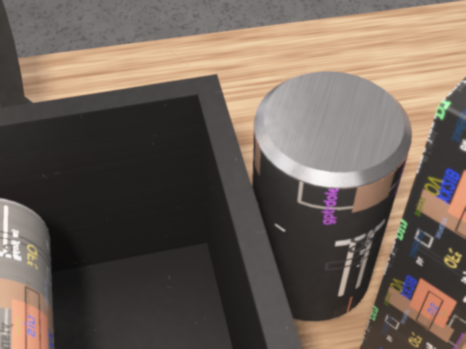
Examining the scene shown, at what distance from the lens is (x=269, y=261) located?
0.24 meters

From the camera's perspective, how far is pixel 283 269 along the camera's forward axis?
0.32 metres

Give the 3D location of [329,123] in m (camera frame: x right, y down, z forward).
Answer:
(0.040, -0.021, 0.282)

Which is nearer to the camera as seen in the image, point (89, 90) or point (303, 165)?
point (303, 165)

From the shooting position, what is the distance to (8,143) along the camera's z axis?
0.964ft

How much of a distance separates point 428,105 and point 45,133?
27.0 cm

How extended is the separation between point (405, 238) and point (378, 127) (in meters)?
0.05

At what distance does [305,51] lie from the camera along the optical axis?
1.620ft

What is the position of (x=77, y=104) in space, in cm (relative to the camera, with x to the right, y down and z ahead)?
(-6.6, -3.0, 29.3)

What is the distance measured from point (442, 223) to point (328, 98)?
0.256ft

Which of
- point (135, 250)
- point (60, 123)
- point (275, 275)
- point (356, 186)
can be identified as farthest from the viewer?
point (135, 250)

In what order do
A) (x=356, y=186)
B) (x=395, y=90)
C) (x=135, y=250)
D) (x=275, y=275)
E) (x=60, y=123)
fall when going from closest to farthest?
(x=275, y=275), (x=356, y=186), (x=60, y=123), (x=135, y=250), (x=395, y=90)

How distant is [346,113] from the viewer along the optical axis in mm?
286

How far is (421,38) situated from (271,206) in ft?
0.87

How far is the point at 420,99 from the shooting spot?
18.23 inches

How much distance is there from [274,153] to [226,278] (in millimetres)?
73

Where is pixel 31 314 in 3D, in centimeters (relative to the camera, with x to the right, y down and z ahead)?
(-7.3, 5.1, 24.8)

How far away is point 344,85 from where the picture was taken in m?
0.30

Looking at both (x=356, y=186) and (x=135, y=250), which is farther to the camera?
(x=135, y=250)

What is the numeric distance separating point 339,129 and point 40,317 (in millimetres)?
138

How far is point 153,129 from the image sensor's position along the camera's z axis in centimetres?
30.7

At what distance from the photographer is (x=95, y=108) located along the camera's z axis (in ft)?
0.95
